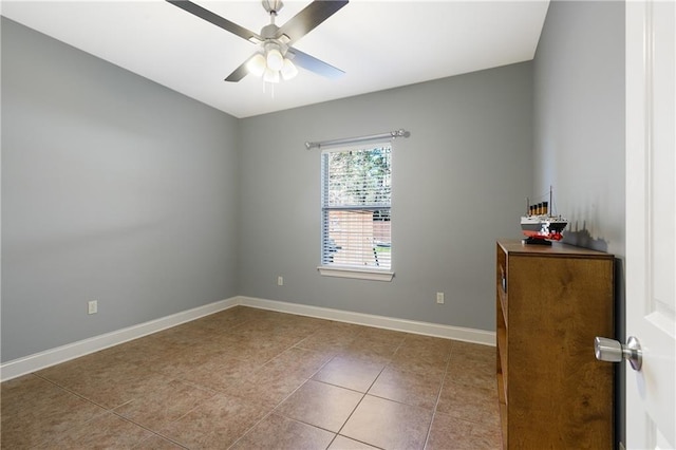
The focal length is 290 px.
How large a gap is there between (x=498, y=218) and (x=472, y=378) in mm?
1458

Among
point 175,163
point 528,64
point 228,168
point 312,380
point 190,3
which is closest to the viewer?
point 190,3

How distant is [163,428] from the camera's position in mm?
1666

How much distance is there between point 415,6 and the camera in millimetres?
2008

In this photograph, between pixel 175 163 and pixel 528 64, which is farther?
pixel 175 163

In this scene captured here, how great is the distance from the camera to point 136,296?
2982 mm

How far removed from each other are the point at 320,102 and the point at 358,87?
62cm

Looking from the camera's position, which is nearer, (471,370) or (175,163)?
(471,370)

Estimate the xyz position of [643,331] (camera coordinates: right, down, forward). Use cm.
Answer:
(59, 20, 56)

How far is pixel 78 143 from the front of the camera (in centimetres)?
255

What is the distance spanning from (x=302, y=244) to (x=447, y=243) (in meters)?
1.77

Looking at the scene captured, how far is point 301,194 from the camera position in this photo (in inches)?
148

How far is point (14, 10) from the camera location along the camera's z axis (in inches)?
81.3

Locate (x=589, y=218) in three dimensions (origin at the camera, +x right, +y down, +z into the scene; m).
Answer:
(1.11, -0.03, 1.28)

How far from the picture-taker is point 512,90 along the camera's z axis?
2725 mm

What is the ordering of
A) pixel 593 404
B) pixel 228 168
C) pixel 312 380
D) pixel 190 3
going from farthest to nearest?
1. pixel 228 168
2. pixel 312 380
3. pixel 190 3
4. pixel 593 404

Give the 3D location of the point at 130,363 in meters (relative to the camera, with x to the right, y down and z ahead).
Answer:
(-1.74, 1.17, 2.43)

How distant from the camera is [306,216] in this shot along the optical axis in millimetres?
3736

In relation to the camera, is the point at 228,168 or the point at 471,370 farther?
the point at 228,168

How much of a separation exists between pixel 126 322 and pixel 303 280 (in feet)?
6.21

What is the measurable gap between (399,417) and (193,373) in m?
1.60

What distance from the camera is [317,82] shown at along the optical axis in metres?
3.09

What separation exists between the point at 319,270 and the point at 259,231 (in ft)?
3.55
